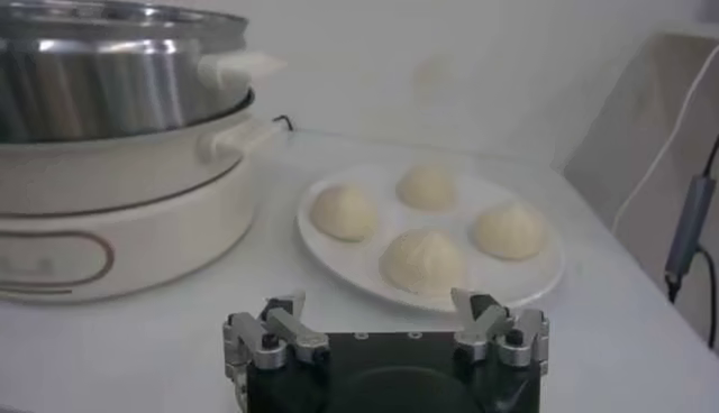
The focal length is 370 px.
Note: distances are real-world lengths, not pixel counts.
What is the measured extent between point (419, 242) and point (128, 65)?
0.275 meters

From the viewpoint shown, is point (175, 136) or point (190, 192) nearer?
point (175, 136)

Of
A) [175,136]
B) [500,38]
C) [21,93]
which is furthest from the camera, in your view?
[500,38]

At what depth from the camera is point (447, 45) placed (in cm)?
65.3

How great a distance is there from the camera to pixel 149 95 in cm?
26.0

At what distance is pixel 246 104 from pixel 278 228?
0.151 m

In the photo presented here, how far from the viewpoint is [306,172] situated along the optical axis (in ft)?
1.950

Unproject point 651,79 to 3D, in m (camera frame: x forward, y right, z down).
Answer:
(0.648, 0.511, -0.238)

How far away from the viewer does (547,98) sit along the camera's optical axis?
682 mm

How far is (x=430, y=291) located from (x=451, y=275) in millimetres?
25

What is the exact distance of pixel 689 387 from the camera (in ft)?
0.986

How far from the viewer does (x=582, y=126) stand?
2.296ft

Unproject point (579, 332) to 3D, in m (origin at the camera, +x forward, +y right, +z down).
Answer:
(0.342, 0.202, 0.111)

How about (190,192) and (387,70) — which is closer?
(190,192)

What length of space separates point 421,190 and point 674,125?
1.740 ft

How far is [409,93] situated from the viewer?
70.1cm

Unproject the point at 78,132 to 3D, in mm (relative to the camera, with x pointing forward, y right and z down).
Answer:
(241, -187, -53)

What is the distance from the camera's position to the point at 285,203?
0.502 m

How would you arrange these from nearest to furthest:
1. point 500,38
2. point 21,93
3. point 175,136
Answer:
point 21,93
point 175,136
point 500,38

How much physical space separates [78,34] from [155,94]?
0.053 meters

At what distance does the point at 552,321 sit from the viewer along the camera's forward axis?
0.352m

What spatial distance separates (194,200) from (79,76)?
123 millimetres

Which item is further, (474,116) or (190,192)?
(474,116)
